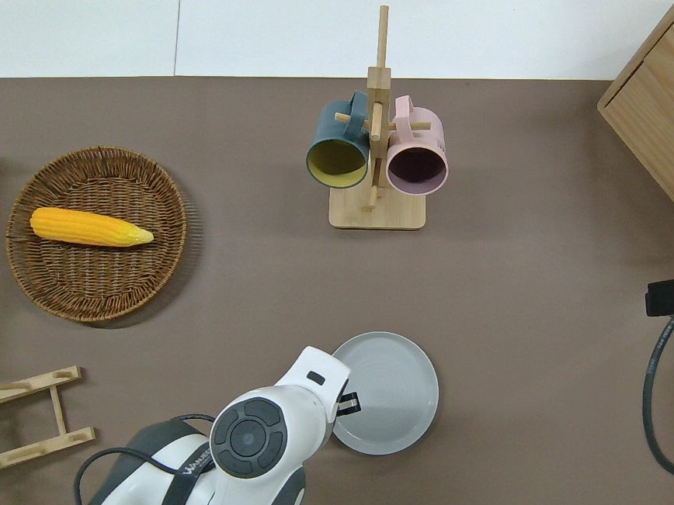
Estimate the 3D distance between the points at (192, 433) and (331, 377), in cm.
16.0
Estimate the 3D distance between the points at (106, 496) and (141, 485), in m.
0.029
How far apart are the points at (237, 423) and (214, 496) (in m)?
0.075
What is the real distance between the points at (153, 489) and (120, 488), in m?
0.028
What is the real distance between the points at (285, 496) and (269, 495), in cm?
1.8
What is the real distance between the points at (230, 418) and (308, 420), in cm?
8.1
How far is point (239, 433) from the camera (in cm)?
48.2
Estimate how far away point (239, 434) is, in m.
0.482
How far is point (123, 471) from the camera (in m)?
0.508
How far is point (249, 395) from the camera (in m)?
0.505
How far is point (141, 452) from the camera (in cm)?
52.0
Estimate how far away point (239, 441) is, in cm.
48.0
